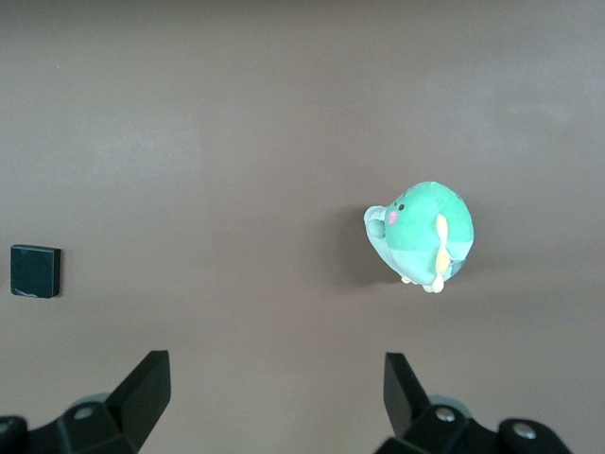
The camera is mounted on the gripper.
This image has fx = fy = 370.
Measured point to point, the green plush dinosaur near [422, 232] and the phone near [36, 270] are 24.1 inches apart.
The depth of the green plush dinosaur near [422, 232] is 16.3 inches.
The distance from the camera to the phone near [36, 270] is 23.7 inches.
The depth at the point at [354, 193] is 23.2 inches.
The z-distance from the camera to the point at [577, 165] is 22.5 inches.
The point at [264, 231] lies at roughly 23.6 inches from the camera.
